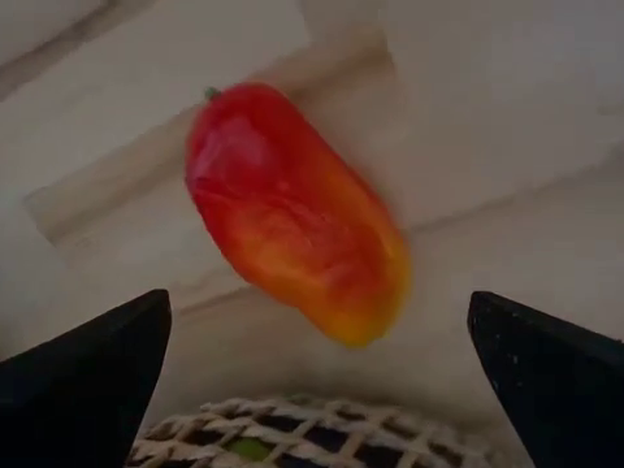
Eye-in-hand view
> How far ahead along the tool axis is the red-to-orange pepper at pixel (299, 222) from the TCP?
0.047 meters
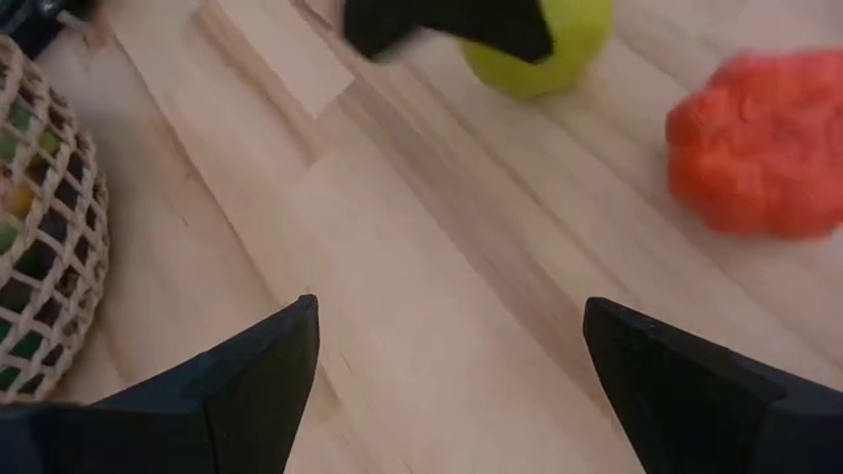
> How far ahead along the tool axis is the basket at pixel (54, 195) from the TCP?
0.178 meters
